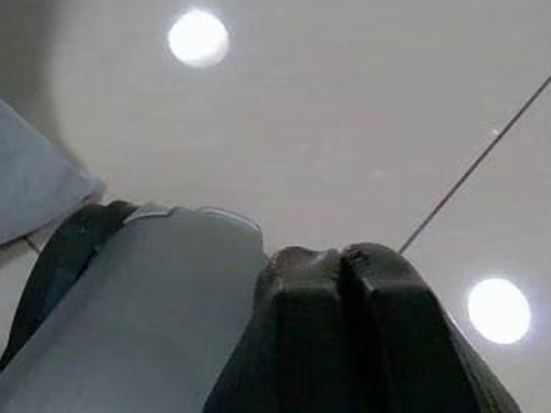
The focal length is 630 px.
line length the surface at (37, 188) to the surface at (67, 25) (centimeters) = 19.4
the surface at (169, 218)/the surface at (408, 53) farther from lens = surface at (408, 53)
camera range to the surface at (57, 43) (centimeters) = 58.4
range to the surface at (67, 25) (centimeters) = 59.0
